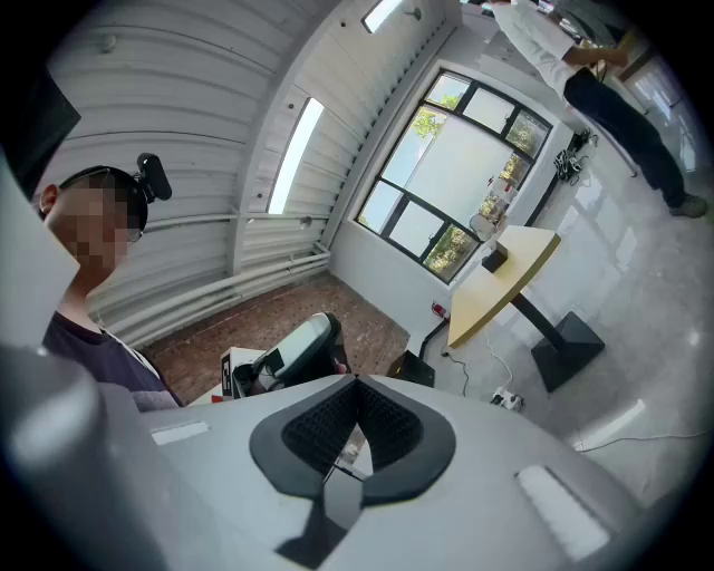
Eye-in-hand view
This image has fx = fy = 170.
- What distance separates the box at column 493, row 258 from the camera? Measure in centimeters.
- 63.8 cm from the camera.
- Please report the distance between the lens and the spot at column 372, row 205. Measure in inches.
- About 115.8 in from the camera.
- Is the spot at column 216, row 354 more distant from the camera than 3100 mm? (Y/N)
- N.
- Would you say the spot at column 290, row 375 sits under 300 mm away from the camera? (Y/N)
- Y.
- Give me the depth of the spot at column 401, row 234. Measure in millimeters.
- 2891 mm, roughly.
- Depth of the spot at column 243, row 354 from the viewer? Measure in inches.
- Its depth is about 6.9 in.
